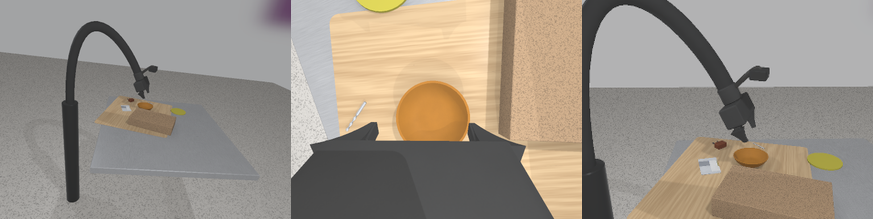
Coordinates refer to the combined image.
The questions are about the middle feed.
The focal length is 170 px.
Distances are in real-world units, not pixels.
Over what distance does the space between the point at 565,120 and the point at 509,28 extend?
0.431 feet

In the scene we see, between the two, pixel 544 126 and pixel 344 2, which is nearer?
pixel 544 126

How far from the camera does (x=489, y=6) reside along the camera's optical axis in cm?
23.9

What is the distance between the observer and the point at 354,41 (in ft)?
0.828

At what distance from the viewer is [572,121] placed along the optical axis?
19.5 cm

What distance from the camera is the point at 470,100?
245mm

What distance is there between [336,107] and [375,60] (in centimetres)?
9.5

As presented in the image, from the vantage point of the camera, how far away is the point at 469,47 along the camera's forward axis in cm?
24.3

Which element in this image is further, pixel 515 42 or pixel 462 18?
pixel 462 18

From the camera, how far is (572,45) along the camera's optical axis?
192mm

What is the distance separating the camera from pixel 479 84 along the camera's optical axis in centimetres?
24.4

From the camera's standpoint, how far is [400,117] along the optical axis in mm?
230

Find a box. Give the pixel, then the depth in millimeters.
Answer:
(541, 71), 195 millimeters

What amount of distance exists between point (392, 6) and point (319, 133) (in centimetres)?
108.4

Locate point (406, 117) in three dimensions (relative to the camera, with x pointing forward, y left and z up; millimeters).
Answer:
(239, 43, -11)

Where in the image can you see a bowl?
(432, 113)

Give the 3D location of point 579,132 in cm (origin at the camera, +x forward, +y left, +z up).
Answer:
(19.5, -16.7, -2.7)

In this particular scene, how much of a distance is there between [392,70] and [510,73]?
164 mm
